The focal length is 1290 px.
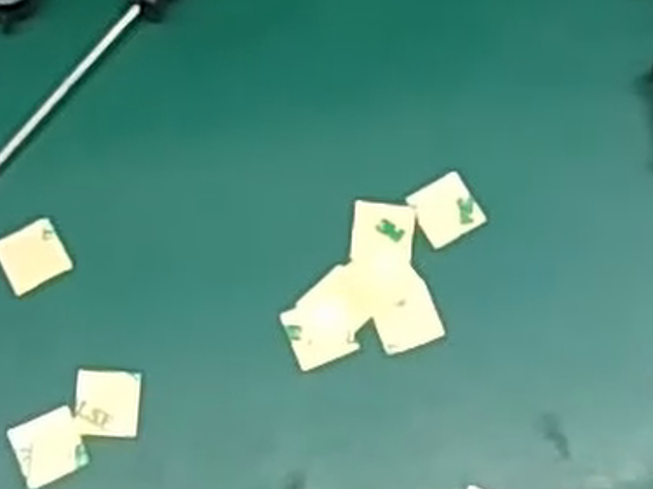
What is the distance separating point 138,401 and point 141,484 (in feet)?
0.066

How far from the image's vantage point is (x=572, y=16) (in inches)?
13.45

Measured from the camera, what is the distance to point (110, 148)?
1.096 ft

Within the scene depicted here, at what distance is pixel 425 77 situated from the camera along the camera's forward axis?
0.338m

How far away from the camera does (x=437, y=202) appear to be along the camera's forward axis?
0.329 metres

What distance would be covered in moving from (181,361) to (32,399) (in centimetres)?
3.7

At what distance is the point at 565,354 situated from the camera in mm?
318

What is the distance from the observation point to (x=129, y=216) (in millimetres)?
329

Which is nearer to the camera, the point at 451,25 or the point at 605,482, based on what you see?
the point at 605,482

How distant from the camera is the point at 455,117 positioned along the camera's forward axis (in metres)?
0.335

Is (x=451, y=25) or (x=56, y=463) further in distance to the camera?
(x=451, y=25)

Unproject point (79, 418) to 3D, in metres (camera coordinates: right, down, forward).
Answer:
(-0.059, 0.042, 0.313)

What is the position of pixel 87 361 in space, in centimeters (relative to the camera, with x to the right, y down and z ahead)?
(-5.8, 2.8, 31.7)

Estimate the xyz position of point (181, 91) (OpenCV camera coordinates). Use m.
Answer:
(-0.038, -0.040, 0.338)

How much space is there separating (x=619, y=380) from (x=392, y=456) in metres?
0.058

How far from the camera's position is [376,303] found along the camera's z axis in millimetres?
321

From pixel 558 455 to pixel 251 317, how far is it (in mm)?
81

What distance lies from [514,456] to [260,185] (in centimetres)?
9.2

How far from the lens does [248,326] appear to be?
1.049 feet

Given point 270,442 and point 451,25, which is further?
point 451,25

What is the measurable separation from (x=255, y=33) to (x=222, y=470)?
11.4 cm
